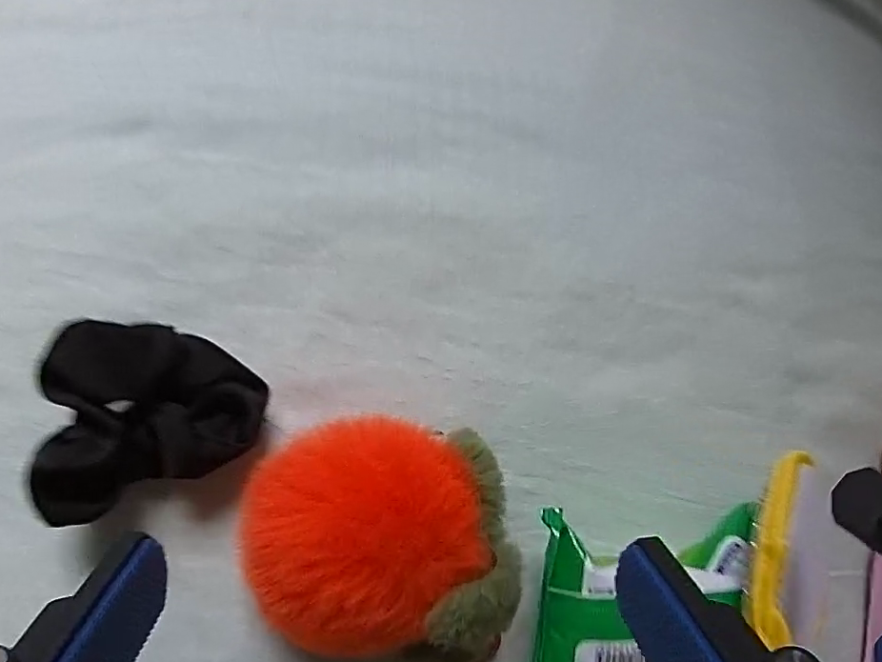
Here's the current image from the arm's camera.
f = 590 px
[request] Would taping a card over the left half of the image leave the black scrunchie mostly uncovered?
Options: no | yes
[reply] no
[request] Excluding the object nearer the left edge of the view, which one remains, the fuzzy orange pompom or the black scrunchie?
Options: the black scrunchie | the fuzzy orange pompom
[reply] the fuzzy orange pompom
